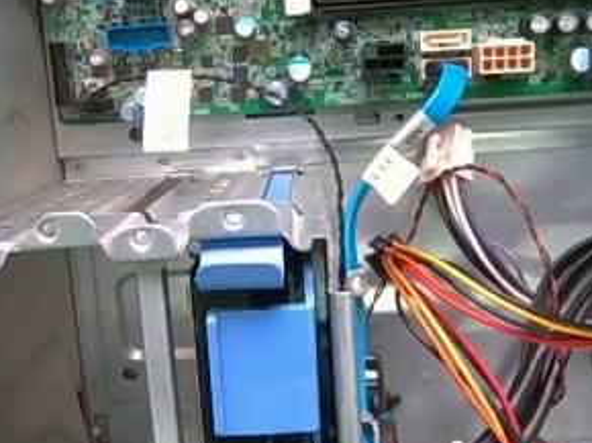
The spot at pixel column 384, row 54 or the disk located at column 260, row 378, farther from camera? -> The spot at pixel column 384, row 54
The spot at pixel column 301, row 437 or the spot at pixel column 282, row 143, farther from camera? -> The spot at pixel column 282, row 143
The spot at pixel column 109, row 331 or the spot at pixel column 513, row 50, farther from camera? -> The spot at pixel column 109, row 331
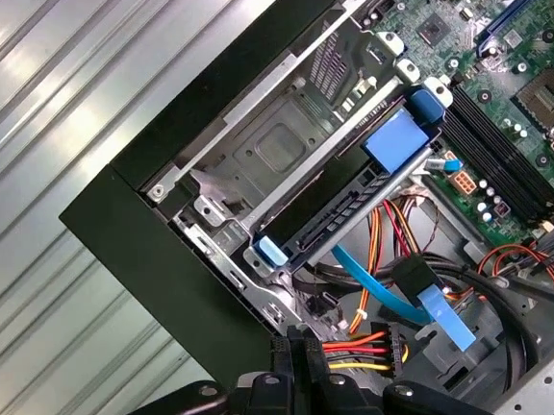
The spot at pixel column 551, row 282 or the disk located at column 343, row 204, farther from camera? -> The spot at pixel column 551, row 282
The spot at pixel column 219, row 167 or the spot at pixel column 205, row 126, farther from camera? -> The spot at pixel column 219, row 167
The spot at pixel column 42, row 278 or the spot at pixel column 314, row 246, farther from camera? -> The spot at pixel column 42, row 278
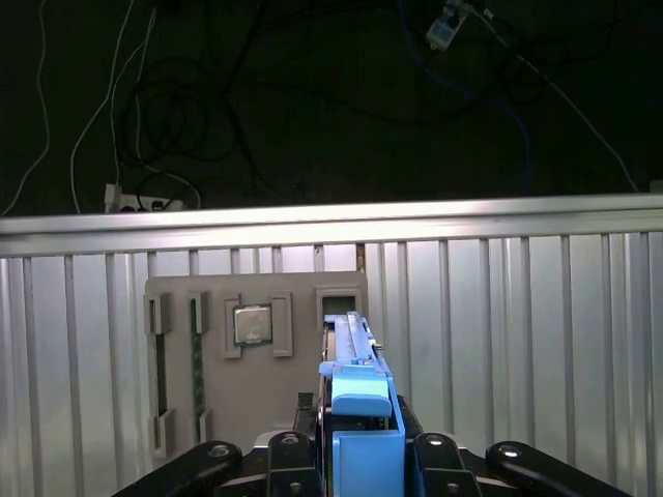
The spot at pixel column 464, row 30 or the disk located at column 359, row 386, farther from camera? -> The spot at pixel column 464, row 30
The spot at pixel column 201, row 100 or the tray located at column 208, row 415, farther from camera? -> The spot at pixel column 201, row 100
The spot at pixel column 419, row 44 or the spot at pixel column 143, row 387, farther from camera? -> The spot at pixel column 419, row 44
